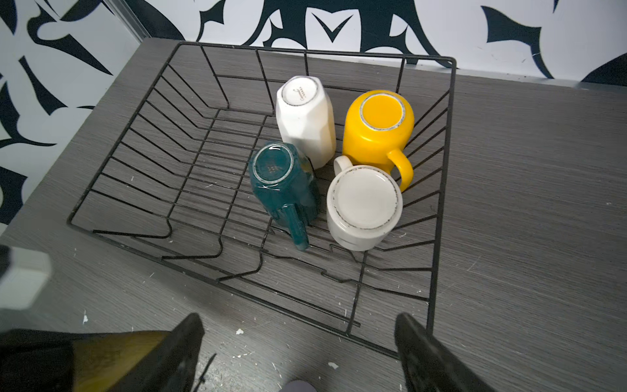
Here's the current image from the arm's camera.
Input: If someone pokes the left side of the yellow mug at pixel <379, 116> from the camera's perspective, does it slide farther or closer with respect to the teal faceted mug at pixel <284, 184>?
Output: farther
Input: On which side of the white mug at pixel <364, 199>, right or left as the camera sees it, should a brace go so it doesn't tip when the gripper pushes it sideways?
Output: right
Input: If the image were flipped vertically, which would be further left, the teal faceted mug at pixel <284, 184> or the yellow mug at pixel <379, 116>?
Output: the teal faceted mug
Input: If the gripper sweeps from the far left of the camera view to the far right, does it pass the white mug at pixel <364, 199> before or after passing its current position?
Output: after
